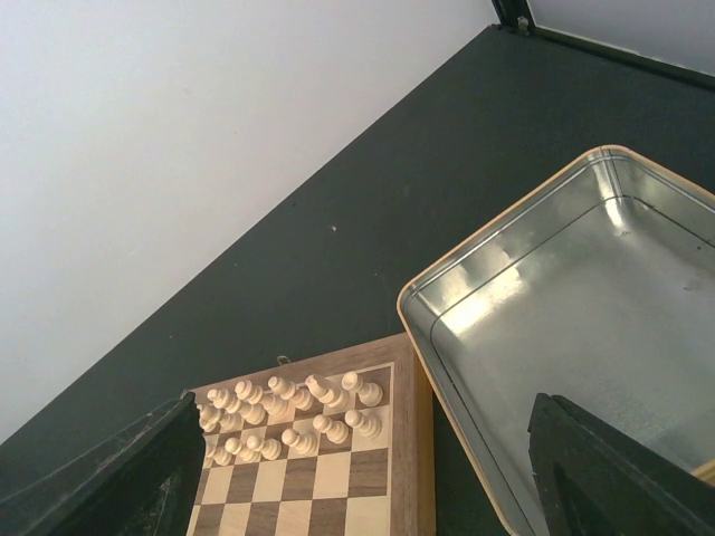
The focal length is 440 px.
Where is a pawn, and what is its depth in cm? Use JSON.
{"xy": [336, 430], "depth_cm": 31.4}
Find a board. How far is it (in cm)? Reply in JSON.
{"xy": [363, 486], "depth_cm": 28.6}
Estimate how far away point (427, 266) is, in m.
0.398
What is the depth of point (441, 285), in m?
0.328
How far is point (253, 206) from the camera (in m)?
0.667
